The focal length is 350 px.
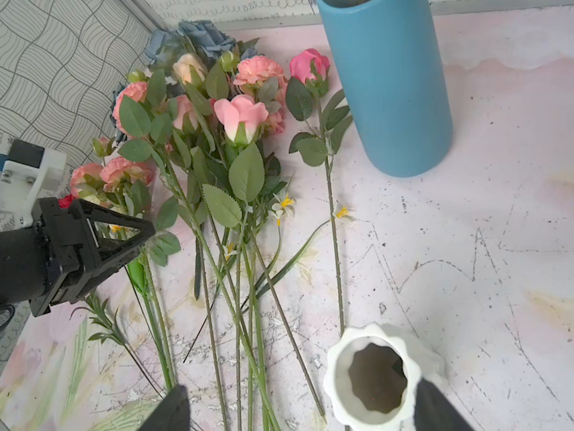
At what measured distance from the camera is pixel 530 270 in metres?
0.316

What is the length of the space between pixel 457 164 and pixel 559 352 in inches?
7.34

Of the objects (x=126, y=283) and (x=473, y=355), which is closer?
(x=473, y=355)

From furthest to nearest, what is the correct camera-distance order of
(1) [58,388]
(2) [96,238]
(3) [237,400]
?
(1) [58,388] → (3) [237,400] → (2) [96,238]

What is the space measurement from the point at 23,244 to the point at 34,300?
2.05 inches

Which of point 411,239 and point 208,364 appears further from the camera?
point 208,364

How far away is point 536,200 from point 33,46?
77.8 centimetres

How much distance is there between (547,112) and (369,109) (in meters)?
0.205

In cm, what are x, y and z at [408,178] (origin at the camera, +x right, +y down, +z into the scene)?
(14.1, -4.0, 39.7)

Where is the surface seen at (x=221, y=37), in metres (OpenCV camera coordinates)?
(-0.097, -0.248, 0.513)

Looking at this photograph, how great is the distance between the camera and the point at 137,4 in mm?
721

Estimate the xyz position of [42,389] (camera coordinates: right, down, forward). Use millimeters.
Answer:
(-373, 247, 551)

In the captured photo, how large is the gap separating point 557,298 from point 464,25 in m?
0.320

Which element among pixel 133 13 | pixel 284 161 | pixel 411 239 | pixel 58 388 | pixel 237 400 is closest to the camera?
pixel 411 239

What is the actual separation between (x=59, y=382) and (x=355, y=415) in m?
0.536

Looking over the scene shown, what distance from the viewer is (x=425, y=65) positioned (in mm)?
270

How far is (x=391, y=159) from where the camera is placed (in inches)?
14.36

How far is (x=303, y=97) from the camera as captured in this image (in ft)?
1.519

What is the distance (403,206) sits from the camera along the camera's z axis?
38.9 centimetres

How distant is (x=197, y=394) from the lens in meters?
0.429

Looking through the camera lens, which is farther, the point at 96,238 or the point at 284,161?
the point at 284,161

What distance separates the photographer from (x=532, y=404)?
28.7 centimetres

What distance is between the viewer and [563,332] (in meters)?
0.291
